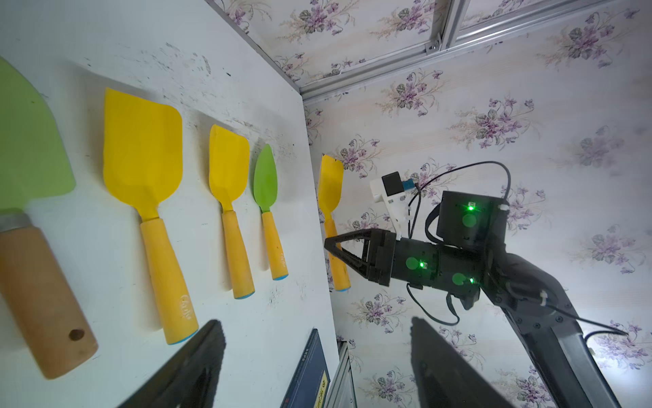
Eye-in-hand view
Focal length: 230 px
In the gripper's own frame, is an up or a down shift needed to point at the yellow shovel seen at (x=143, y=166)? up
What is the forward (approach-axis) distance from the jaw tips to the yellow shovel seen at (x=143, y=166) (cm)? 13.2 cm
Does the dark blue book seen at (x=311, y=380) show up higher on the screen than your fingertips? no
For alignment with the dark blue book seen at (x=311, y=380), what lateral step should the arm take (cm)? 2.1 cm to the left
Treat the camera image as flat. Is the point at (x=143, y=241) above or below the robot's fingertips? above
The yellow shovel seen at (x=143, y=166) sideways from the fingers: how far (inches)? 6.2 in to the left
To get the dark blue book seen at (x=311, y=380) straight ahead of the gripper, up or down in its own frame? down
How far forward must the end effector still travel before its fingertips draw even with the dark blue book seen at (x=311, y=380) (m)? 0.190 m
